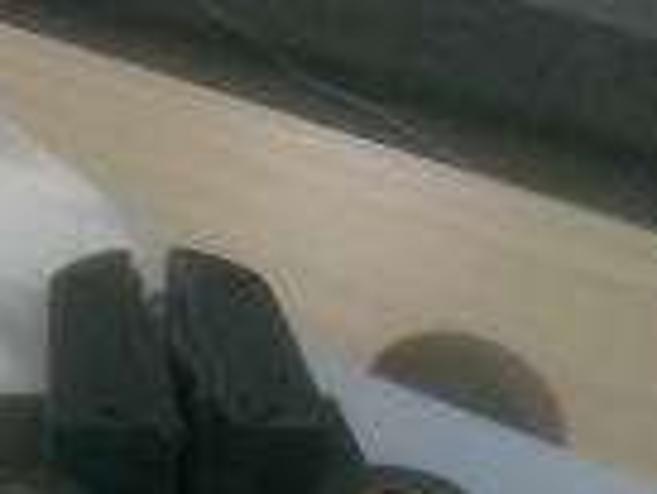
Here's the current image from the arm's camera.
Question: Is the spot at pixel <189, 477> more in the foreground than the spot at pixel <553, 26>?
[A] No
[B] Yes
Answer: [B] Yes

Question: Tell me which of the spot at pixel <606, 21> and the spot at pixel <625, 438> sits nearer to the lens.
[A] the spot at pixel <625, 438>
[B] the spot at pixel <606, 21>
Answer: [A] the spot at pixel <625, 438>

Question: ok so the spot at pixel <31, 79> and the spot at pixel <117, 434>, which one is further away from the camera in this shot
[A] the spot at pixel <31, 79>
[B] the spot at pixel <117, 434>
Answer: [A] the spot at pixel <31, 79>

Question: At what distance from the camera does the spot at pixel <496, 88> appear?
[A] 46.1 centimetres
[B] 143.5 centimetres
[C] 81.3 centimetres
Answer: [B] 143.5 centimetres

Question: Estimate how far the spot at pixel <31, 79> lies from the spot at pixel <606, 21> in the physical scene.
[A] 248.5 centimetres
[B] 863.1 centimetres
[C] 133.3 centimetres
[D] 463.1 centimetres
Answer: [C] 133.3 centimetres

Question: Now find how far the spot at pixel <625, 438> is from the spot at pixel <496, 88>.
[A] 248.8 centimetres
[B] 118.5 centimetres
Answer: [B] 118.5 centimetres

